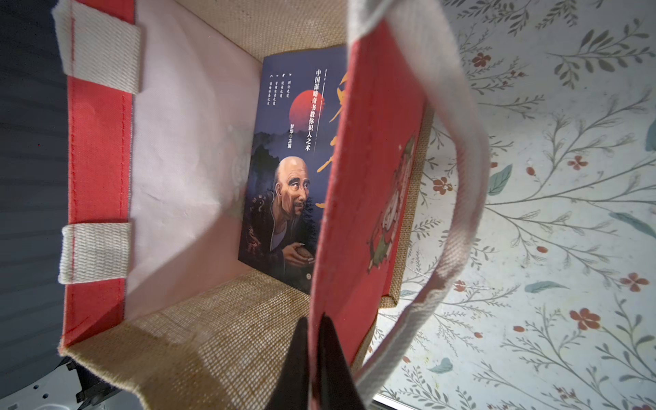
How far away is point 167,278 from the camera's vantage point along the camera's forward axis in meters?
0.19

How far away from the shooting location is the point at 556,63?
22.2 cm

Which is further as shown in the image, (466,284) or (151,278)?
(466,284)

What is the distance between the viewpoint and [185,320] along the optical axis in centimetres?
17.9

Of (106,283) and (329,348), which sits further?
(106,283)

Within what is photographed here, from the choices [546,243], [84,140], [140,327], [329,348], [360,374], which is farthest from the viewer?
[546,243]

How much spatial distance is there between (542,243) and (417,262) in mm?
117

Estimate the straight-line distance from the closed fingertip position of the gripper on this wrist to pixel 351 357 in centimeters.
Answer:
5.3

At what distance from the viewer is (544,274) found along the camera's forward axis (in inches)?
8.91

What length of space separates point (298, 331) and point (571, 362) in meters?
0.30

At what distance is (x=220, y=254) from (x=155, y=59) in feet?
0.52

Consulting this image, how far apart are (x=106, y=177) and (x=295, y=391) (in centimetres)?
17.4

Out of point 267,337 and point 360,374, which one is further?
point 267,337

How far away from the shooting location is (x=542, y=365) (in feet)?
0.75

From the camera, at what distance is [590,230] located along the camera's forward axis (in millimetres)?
212

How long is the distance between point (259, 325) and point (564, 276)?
0.29 metres

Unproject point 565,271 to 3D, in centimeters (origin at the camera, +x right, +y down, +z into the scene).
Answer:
(23.6, 6.2, 22.0)

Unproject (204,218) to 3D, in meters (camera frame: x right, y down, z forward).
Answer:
(-0.105, 0.015, 0.212)

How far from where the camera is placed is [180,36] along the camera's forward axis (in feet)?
0.55

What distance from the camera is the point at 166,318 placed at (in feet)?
0.59

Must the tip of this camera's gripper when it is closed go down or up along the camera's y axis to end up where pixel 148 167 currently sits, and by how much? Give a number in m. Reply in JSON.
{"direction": "up", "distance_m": 0.075}

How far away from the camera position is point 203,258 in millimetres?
216

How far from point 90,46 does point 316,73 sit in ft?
0.48

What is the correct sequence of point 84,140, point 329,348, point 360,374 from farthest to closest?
point 84,140 → point 360,374 → point 329,348

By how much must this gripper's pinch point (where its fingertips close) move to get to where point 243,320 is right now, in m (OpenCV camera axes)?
(-0.060, 0.037, 0.087)

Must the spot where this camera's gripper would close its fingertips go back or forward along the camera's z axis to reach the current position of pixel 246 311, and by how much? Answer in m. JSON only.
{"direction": "forward", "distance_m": 0.098}

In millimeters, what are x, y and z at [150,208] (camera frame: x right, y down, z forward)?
(-130, 5, 178)
